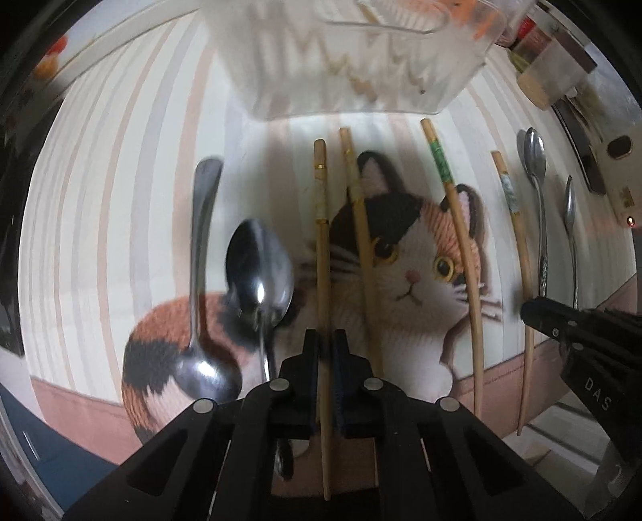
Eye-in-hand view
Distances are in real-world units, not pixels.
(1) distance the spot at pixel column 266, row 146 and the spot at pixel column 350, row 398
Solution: approx 178 mm
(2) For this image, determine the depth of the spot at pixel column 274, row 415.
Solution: I'd say 71 mm.
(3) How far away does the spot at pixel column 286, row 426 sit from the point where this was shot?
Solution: Around 69 mm.
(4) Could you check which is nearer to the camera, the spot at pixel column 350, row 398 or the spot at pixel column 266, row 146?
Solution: The spot at pixel column 350, row 398 is the nearer one.
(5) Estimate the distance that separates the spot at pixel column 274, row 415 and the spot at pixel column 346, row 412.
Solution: roughly 24 mm
